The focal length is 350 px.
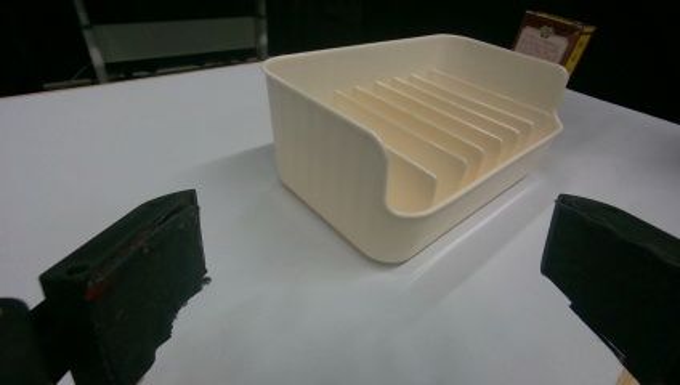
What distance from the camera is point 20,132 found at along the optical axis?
30.7 centimetres

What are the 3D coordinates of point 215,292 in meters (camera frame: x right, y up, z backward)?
(-0.071, -0.057, -0.197)

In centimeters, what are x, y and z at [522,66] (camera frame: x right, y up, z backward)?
(16.3, 11.3, -31.0)

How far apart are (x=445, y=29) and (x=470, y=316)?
33.41 inches

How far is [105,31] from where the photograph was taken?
1404mm

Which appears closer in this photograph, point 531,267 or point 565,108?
point 531,267

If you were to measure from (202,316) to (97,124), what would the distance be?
9.92 inches

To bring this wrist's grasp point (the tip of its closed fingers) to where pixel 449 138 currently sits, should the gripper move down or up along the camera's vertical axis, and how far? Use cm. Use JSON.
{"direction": "up", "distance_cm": 4.6}

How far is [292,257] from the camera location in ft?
0.733

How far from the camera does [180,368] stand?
0.533 feet

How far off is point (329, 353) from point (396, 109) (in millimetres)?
180

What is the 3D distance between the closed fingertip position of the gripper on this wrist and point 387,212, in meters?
0.075

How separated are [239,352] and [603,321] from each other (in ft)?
0.504

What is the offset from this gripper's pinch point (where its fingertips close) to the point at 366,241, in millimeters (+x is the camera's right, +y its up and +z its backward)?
(7, -22, -101)

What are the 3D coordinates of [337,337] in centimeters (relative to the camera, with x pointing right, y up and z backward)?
(-0.1, -7.6, -18.3)

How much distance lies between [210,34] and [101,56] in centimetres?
47.4

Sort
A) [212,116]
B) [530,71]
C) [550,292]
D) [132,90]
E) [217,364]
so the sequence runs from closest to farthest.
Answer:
1. [217,364]
2. [550,292]
3. [530,71]
4. [212,116]
5. [132,90]

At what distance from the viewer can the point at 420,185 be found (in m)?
0.203

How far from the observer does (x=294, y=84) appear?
25.5cm

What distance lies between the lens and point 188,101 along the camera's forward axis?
0.384m

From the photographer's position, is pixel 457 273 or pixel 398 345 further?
pixel 457 273

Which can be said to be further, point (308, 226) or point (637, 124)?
point (637, 124)

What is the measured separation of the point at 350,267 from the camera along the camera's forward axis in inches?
8.72

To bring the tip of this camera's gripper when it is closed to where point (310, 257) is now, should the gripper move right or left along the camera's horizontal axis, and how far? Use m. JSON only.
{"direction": "left", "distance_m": 0.029}

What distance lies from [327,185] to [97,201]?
169 mm

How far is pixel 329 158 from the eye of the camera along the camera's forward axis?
203mm

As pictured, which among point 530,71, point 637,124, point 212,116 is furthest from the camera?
point 637,124
